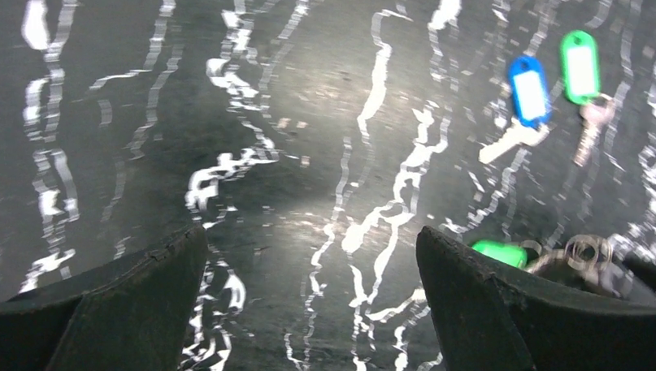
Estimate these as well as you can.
- camera distance the spot at pixel (x=647, y=223) minus the spot at pixel (x=159, y=11): 9.0 centimetres
- the spot at pixel (x=482, y=54) distance to camera: 23.6 centimetres
- the spot at pixel (x=270, y=84) depth value: 21.6 centimetres
- measured depth of the spot at pixel (x=316, y=83): 22.1 centimetres
- depth reading for the spot at pixel (x=435, y=298): 12.5 centimetres
